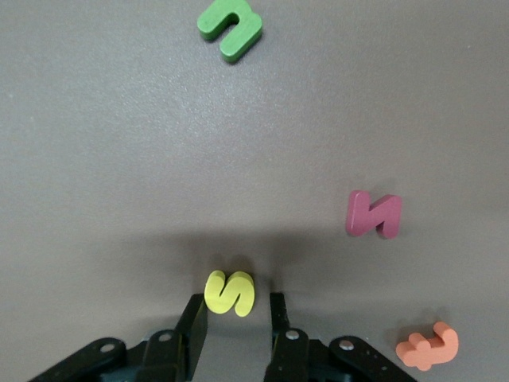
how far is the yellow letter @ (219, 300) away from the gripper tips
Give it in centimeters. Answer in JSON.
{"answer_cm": 2.1}
